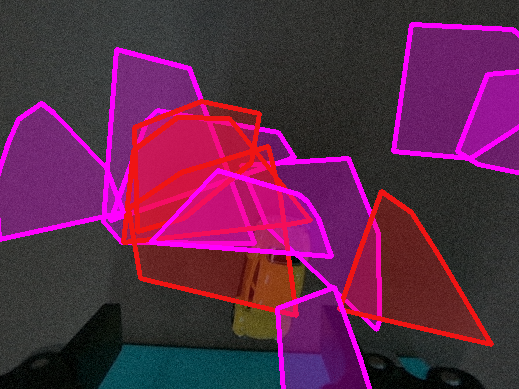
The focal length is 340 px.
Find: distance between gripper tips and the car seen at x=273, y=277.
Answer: roughly 7.8 centimetres
